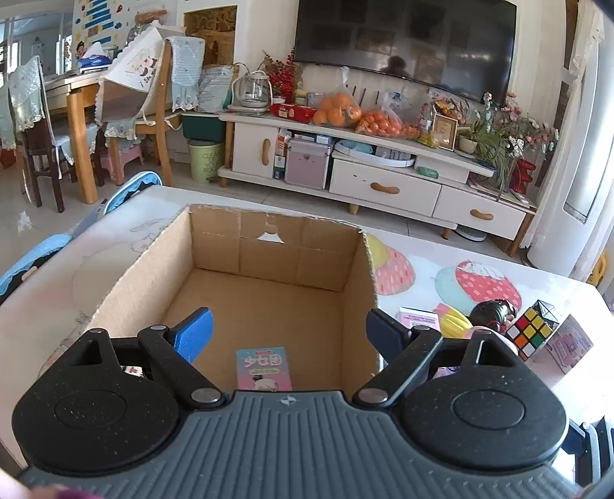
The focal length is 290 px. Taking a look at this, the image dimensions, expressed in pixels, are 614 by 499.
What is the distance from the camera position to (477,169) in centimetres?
104.3

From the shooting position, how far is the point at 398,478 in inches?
1.56

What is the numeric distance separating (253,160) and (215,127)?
0.277 metres

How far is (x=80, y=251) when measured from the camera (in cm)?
36.0

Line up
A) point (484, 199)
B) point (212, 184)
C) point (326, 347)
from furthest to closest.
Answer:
1. point (212, 184)
2. point (484, 199)
3. point (326, 347)

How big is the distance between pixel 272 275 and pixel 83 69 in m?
1.416

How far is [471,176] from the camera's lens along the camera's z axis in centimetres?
114.8

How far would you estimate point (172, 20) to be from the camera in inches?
47.92

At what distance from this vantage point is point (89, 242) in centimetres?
38.2

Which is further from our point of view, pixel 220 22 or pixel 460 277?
pixel 220 22

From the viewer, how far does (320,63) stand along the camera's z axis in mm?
1188

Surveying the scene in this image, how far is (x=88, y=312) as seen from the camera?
0.275 metres

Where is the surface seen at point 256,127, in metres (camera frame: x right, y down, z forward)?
(-0.138, -0.600, 1.250)

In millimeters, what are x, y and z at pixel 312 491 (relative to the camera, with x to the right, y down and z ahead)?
(5, 42, 39)

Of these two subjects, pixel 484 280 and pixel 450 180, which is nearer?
pixel 484 280

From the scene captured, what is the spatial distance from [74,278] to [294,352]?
0.306m

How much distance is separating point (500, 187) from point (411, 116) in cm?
54.4

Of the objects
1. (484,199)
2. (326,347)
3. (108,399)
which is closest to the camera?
(108,399)

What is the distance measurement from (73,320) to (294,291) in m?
0.271

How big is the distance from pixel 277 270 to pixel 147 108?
131.5 cm

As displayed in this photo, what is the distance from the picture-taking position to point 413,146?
1.086 m

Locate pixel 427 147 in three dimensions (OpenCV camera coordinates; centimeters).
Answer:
(63.2, -48.8, 112.3)

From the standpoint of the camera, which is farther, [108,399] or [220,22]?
[220,22]
